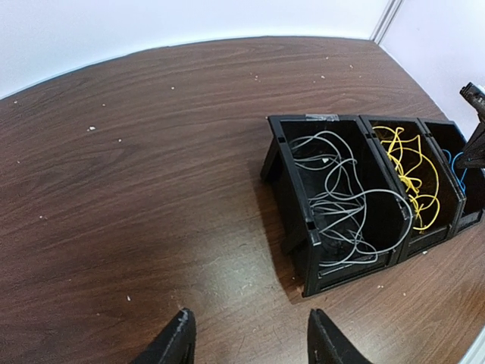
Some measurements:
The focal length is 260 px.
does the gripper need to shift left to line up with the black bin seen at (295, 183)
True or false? false
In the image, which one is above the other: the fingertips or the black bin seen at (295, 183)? the black bin seen at (295, 183)
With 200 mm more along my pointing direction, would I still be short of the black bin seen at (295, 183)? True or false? false
